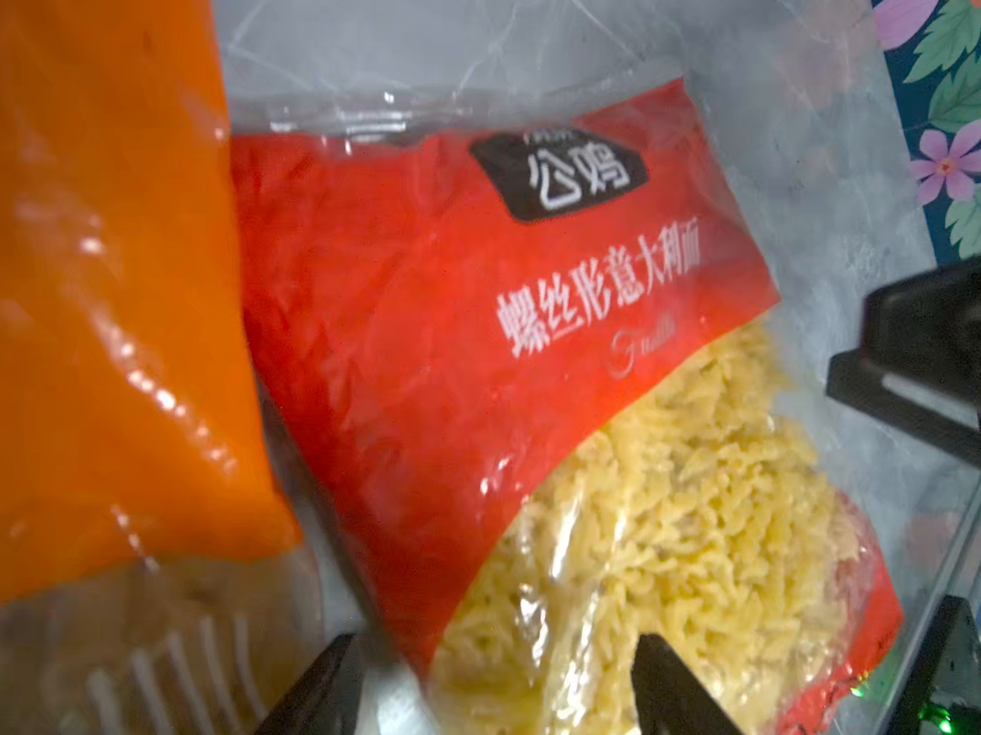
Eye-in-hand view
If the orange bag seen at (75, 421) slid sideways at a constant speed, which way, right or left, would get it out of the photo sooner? Left.
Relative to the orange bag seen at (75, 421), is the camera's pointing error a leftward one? No.
